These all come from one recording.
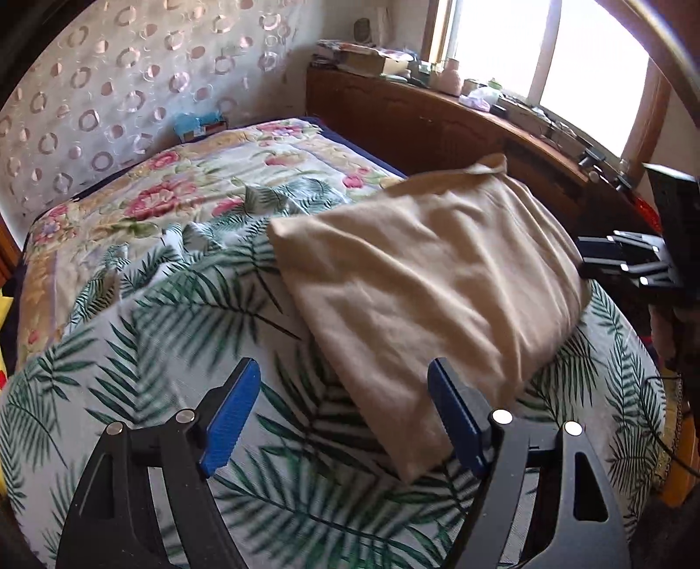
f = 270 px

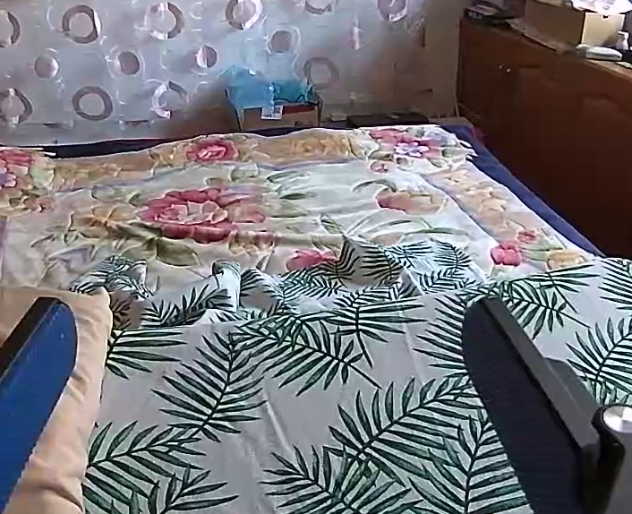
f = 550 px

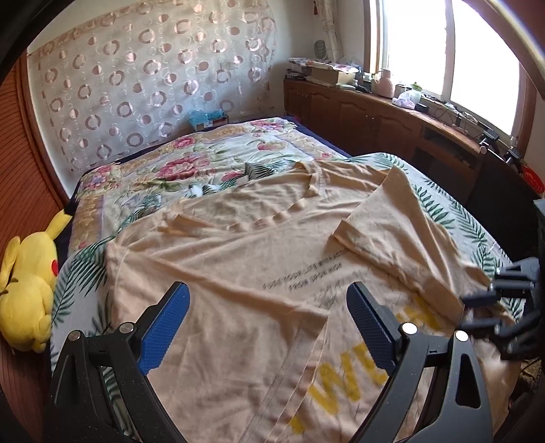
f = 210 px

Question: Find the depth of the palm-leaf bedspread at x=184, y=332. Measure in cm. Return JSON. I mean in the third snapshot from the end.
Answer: {"result_cm": 14.9}

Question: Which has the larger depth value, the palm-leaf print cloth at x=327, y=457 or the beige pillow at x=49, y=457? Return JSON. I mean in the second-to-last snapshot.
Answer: {"result": "palm-leaf print cloth"}

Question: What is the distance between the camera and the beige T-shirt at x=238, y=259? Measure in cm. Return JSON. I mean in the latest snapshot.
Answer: {"result_cm": 21.3}

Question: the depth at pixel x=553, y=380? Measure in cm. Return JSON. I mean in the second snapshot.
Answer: {"result_cm": 8.6}

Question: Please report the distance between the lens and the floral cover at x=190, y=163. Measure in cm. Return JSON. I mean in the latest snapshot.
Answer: {"result_cm": 94.4}

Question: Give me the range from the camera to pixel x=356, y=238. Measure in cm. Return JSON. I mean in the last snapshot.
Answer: {"result_cm": 21.9}

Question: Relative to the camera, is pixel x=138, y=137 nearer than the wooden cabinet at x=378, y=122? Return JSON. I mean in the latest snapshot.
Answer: {"result": false}

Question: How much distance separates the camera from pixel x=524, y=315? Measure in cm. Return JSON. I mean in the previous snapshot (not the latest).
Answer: {"result_cm": 46.2}

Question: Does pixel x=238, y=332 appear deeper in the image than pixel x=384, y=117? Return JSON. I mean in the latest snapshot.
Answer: {"result": false}

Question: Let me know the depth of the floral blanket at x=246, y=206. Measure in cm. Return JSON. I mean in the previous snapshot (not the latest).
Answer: {"result_cm": 119.8}

